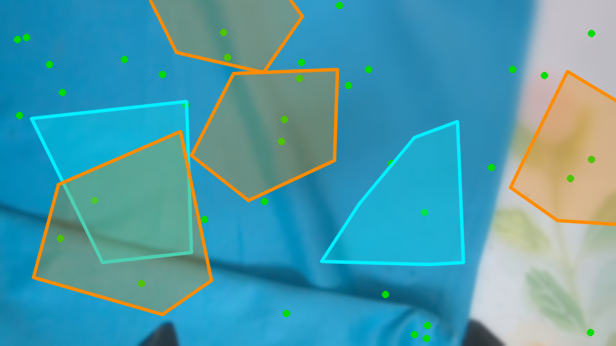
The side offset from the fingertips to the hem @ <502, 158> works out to 5 inches to the right.
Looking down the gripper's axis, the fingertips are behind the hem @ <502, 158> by 5 inches.
